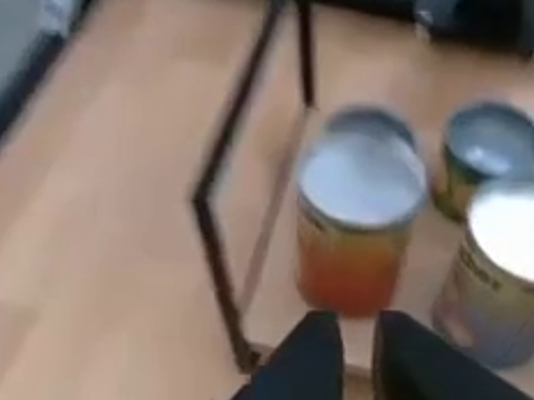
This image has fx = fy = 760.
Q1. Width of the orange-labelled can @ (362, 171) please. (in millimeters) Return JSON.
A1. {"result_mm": 59}

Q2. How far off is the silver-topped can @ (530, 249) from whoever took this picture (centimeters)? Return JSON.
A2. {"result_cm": 36.6}

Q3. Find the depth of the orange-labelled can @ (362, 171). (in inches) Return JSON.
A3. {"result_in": 15.3}

